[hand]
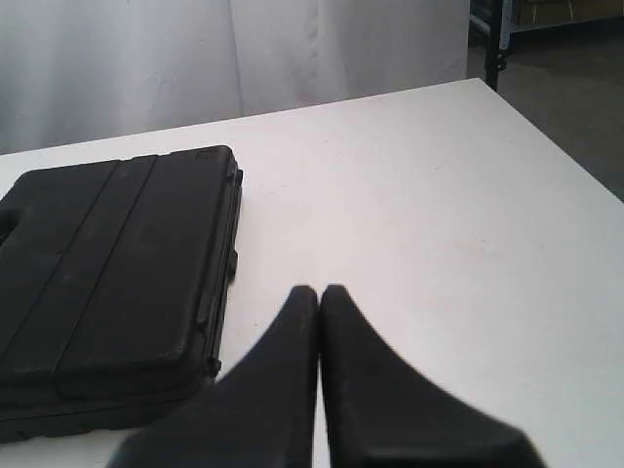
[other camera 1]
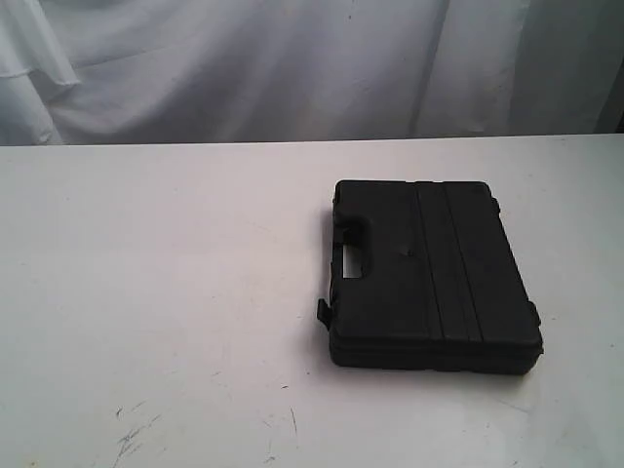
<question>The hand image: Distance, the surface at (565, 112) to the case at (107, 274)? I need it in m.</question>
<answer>The distance from the surface at (565, 112) to the case at (107, 274) is 2.238 meters.</answer>
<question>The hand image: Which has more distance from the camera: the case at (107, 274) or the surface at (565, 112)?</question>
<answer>Of the surface at (565, 112) and the case at (107, 274), the one with the larger depth is the surface at (565, 112).</answer>
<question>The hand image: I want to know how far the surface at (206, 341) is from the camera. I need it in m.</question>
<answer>The picture puts the surface at (206, 341) at a depth of 0.299 meters.</answer>
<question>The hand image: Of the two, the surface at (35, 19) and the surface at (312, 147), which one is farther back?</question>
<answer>Looking at the surface at (35, 19) and the surface at (312, 147), the one further back is the surface at (35, 19).</answer>
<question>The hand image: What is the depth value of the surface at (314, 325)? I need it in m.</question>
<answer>The surface at (314, 325) has a depth from the camera of 0.096 meters.</answer>
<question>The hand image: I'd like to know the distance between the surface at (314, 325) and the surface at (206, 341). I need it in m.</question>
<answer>Measured in 3D, the distance from the surface at (314, 325) to the surface at (206, 341) is 0.220 meters.</answer>
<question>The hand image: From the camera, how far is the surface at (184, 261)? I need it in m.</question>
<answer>From the look of it, the surface at (184, 261) is 0.333 meters from the camera.</answer>
